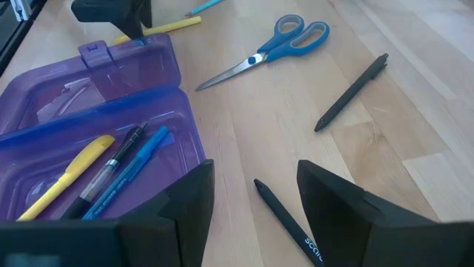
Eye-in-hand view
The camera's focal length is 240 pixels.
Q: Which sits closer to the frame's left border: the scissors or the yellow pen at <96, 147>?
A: the yellow pen
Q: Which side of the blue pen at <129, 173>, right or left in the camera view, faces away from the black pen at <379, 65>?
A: left
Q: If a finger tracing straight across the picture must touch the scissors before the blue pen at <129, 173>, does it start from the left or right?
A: right
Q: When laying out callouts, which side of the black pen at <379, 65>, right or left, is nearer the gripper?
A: left
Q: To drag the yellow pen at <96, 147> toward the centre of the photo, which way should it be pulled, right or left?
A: right
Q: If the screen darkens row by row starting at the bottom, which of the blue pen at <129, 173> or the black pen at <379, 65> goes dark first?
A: the blue pen
